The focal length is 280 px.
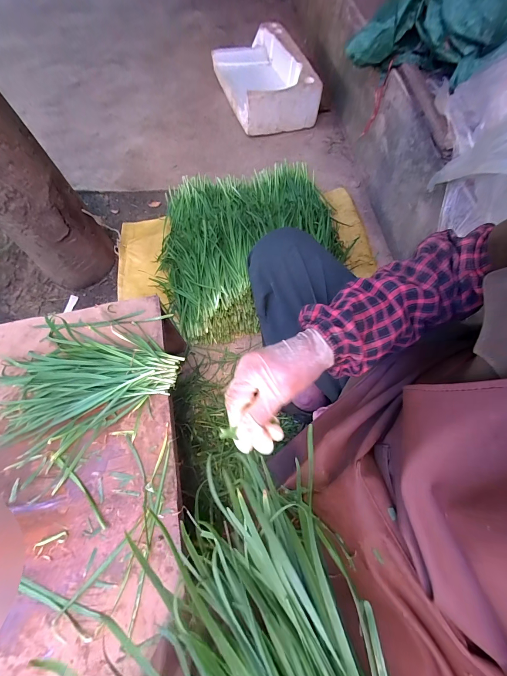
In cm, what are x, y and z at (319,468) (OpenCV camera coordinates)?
(9.3, 18.3, 38.7)

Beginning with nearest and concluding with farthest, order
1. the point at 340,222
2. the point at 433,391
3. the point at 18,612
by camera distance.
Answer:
the point at 433,391
the point at 18,612
the point at 340,222

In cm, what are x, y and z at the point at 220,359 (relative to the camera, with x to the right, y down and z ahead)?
(-10.1, 6.7, 83.8)

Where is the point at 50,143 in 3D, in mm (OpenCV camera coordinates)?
(-958, -919, 1300)

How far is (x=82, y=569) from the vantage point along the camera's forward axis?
41.3 centimetres

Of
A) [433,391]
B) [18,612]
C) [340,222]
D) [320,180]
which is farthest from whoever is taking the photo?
[320,180]

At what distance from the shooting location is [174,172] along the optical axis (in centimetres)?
118.5

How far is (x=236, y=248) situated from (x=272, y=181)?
353mm

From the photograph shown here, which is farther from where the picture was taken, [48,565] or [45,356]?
[45,356]

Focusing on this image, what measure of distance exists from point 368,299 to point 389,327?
3.9cm

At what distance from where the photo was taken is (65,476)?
46.8cm

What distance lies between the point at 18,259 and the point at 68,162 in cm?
47.6

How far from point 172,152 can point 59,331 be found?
1.035 m

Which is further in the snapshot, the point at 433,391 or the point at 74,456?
the point at 74,456

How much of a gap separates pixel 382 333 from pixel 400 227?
830 mm

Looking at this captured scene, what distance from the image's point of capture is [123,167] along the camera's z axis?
1.147 metres

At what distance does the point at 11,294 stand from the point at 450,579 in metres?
1.296

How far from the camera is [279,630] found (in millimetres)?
242

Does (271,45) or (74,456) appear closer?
(74,456)

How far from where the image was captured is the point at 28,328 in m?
0.577

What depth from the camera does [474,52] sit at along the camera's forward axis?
2.469ft

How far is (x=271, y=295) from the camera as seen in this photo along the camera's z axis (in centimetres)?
44.7

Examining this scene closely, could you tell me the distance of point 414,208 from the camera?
2.868ft
